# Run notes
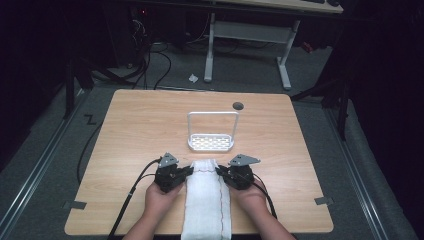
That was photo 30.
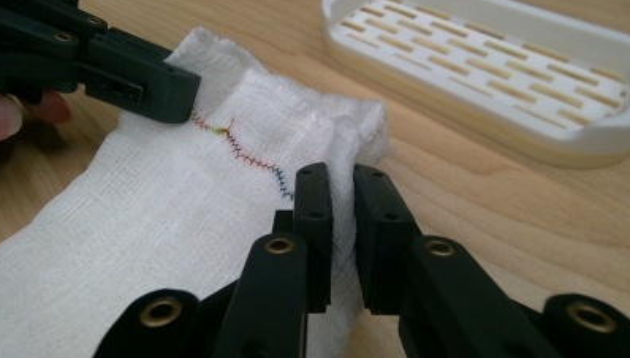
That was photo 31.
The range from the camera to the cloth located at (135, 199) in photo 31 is 0.129 m.
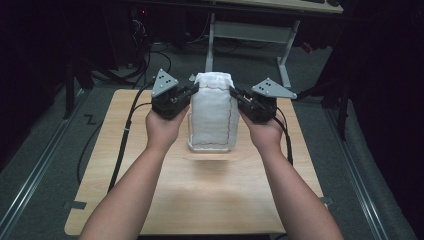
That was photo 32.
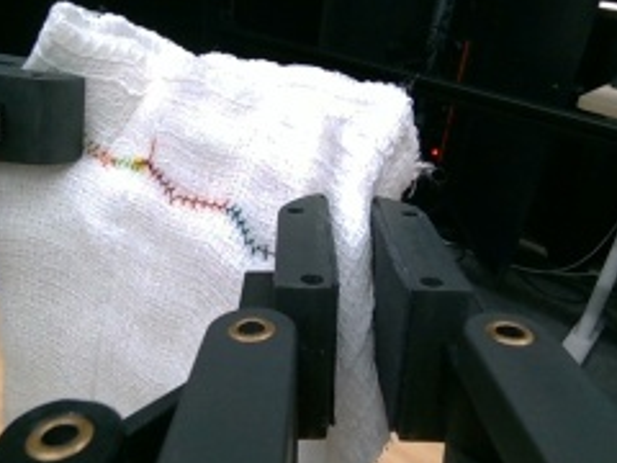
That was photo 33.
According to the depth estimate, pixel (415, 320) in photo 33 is 0.076 m from the camera.
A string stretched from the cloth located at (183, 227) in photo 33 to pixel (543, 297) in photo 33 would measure 1.854 m.
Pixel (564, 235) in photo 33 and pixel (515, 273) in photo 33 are 0.208 m apart.
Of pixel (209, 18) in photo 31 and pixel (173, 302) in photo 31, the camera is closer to pixel (173, 302) in photo 31.
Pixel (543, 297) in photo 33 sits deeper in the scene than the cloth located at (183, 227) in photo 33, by 1.669 m.
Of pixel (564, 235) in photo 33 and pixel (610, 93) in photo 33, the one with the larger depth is pixel (564, 235) in photo 33.
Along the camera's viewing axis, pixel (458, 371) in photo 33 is 0.072 m out.
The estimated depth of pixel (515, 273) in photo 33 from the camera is 1.904 m.
